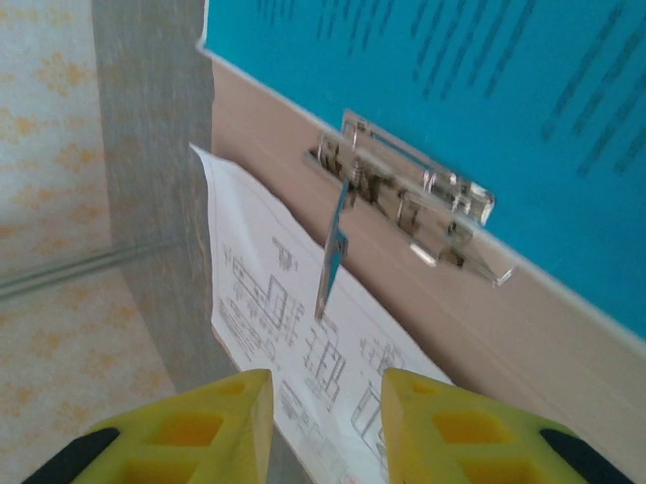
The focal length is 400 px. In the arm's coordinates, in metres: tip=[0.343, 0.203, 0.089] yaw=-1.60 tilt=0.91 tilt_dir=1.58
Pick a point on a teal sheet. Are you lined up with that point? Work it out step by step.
Teal sheet: at (519, 91)
Where the gripper would land, going straight down: (496, 282)
Error right in the picture: about -0.006 m (measured parallel to the ground, though from here the point appears right of the landing spot)
Error up in the picture: about 0.061 m
Picture right, in the arm's axes = (cos(yaw), sin(yaw)) = (cos(-1.60), sin(-1.60)) = (-0.029, -1.000)
Picture up, in the arm's axes = (-sin(yaw), cos(yaw)) = (1.000, -0.029)
Move = error right * picture right + error up * picture up = -0.006 * (-0.029, -1.000) + 0.061 * (1.000, -0.029) = (0.061, 0.004) m
New position = tip + move = (0.343, 0.203) + (0.061, 0.004) = (0.404, 0.207) m
Distance to move = sqrt(0.061^2 + 0.004^2) = 0.061 m
Lined up (within 0.02 m)? 0.061 >= 0.02, so no
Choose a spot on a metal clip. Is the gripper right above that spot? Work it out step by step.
Metal clip: at (438, 209)
Where the gripper would land, going straight down: (496, 282)
Error right in the picture: about -0.026 m
Error up in the picture: about 0.018 m
Picture right, in the arm's axes = (cos(yaw), sin(yaw)) = (cos(-1.60), sin(-1.60)) = (-0.029, -1.000)
Picture up, in the arm's axes = (-sin(yaw), cos(yaw)) = (1.000, -0.029)
Move = error right * picture right + error up * picture up = -0.026 * (-0.029, -1.000) + 0.018 * (1.000, -0.029) = (0.019, 0.025) m
New position = tip + move = (0.343, 0.203) + (0.019, 0.025) = (0.362, 0.228) m
Distance to move = sqrt(0.019^2 + 0.025^2) = 0.031 m
Lined up (within 0.02 m)? 0.031 >= 0.02, so no
